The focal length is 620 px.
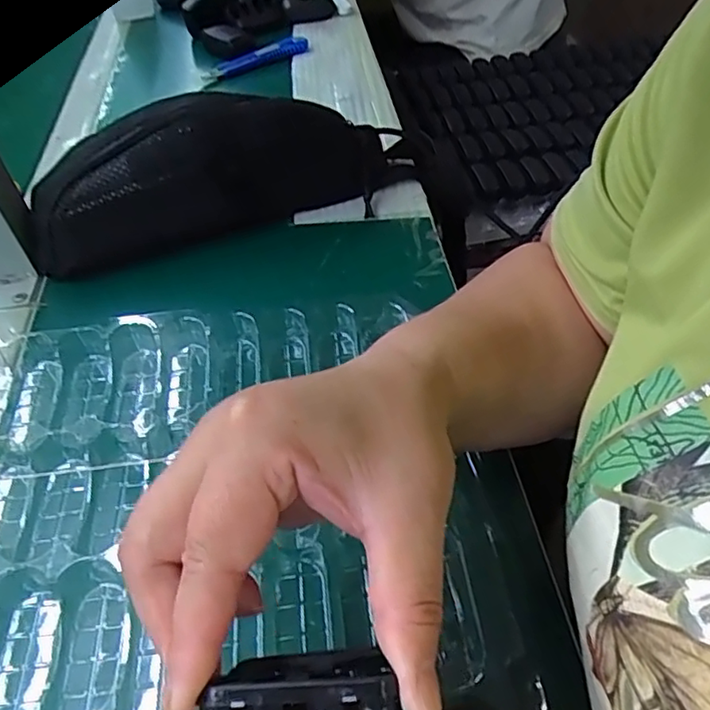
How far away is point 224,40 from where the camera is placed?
2.372ft

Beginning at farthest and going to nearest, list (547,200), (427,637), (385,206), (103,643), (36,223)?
(547,200), (385,206), (36,223), (103,643), (427,637)

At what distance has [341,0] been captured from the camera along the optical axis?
2.551ft

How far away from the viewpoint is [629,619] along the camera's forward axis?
206 mm

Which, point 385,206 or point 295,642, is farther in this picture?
point 385,206

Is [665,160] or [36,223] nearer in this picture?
[665,160]

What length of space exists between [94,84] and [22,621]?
598mm

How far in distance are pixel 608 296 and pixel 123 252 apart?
0.333 metres

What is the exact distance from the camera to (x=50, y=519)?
1.083 feet

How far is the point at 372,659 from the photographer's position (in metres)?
0.202

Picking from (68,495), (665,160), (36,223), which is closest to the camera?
(665,160)

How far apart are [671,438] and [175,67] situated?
30.17 inches

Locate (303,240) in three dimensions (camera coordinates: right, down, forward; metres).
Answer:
(-0.040, -0.091, 0.490)

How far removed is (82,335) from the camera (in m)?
0.391

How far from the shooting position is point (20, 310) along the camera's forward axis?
444mm

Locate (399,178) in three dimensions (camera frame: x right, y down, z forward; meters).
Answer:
(0.037, -0.148, 0.517)

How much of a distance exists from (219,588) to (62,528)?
18.6 centimetres

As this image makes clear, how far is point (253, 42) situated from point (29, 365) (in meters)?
0.473

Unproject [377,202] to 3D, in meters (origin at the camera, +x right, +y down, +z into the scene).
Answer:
(0.018, -0.123, 0.500)

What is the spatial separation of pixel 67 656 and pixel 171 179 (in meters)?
0.298

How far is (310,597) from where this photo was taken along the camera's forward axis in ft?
0.977

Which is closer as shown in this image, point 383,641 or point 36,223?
point 383,641

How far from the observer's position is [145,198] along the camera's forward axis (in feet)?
1.430
